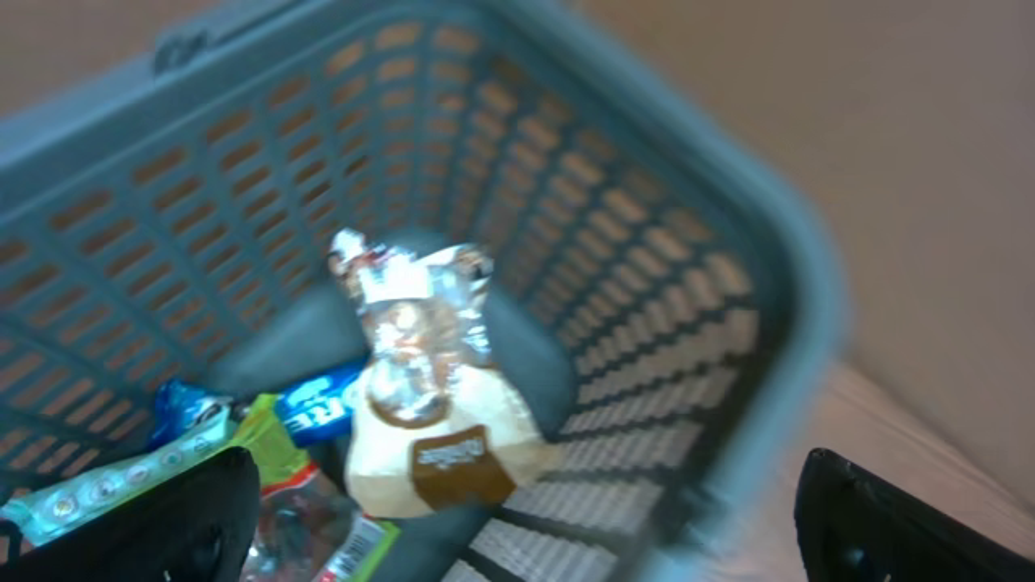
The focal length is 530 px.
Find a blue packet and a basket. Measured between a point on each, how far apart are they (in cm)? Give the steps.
Blue packet: pixel (314, 403), depth ≈ 37.8 cm
Basket: pixel (432, 123), depth ≈ 36.2 cm
Offset in the image plane ≈ 21.5 cm
Depth offset = 37.8 - 36.2 = 1.6 cm
Total distance = sqrt(offset in the image plane^2 + depth offset^2) = sqrt(21.5^2 + 1.6^2) = 21.6 cm
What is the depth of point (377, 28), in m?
0.282
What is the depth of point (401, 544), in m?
0.386
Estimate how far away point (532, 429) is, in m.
0.420
